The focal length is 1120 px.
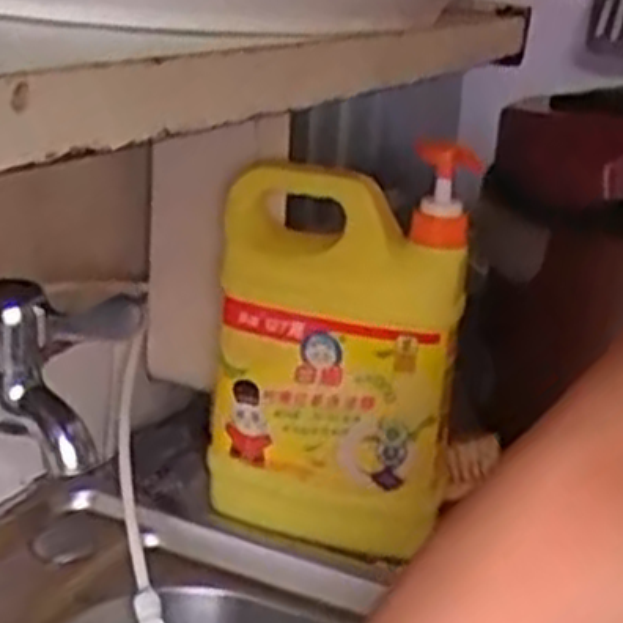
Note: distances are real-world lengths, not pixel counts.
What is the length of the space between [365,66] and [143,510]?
40.0 centimetres

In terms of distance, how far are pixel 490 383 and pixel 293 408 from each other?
0.588 feet

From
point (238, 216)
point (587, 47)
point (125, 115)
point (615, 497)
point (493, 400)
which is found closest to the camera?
point (125, 115)

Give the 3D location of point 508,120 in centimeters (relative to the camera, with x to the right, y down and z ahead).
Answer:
(13.9, -13.5, 78.7)

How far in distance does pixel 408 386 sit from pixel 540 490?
0.838 feet

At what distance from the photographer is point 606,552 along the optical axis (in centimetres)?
39.3

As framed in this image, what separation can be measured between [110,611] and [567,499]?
33.1 cm

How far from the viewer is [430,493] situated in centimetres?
67.9

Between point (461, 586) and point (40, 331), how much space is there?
174 millimetres

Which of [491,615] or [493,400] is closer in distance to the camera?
[491,615]

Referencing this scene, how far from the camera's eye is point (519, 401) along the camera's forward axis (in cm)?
79.9

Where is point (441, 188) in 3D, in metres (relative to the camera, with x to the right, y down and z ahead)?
(0.074, -0.070, 0.636)

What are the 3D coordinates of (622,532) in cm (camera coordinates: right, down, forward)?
(10.4, 7.3, 39.2)

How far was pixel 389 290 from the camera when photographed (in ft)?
2.112

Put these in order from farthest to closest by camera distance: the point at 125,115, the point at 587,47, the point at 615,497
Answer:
the point at 587,47
the point at 615,497
the point at 125,115

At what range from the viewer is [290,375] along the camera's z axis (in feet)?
2.184

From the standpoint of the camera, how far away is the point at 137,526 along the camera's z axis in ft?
2.278

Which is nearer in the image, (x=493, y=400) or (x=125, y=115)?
(x=125, y=115)

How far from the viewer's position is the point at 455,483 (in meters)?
0.725

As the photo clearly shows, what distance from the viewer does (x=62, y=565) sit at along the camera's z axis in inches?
25.88

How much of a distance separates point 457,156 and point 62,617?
0.330m

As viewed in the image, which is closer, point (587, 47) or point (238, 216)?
point (238, 216)

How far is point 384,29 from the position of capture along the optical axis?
393 mm
